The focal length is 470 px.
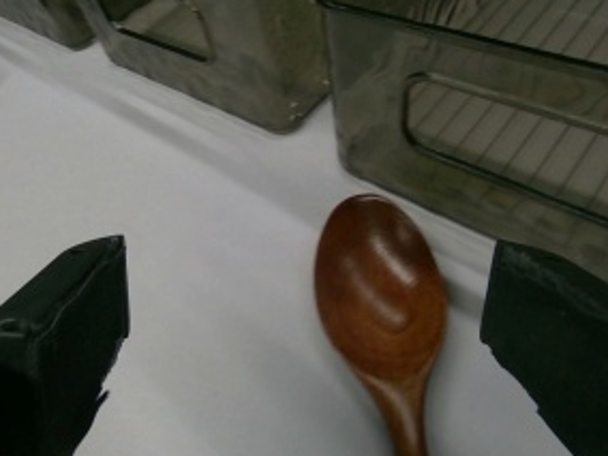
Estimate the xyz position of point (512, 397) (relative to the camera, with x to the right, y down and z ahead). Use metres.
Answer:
(0.060, 0.049, 0.140)

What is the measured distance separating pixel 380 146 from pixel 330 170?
0.112ft

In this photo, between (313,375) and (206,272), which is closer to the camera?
(313,375)

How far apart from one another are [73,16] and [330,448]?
28.9cm

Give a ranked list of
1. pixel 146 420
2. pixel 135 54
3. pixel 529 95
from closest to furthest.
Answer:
pixel 529 95, pixel 146 420, pixel 135 54

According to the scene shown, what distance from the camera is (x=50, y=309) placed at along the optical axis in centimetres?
6.3

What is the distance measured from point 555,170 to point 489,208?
0.046 metres

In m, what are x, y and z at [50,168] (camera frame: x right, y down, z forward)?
(-0.134, -0.032, 0.233)

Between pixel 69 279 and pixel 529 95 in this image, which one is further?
pixel 529 95

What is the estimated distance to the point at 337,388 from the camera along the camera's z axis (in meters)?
0.148

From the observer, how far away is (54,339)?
0.204 feet

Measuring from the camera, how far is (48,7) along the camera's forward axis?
10.85 inches

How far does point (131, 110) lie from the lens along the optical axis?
249mm

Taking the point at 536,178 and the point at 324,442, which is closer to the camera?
the point at 324,442

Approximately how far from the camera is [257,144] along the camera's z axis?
219mm

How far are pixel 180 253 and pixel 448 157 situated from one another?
0.108 meters

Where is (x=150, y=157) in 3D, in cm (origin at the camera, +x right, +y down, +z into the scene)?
(-7.6, -3.5, 22.5)

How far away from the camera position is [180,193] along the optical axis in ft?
0.681

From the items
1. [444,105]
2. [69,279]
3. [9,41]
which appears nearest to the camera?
[69,279]

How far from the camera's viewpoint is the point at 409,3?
19.2cm

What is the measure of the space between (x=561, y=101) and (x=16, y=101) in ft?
0.961

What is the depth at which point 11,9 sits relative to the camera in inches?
12.48

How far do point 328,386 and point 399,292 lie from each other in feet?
0.122
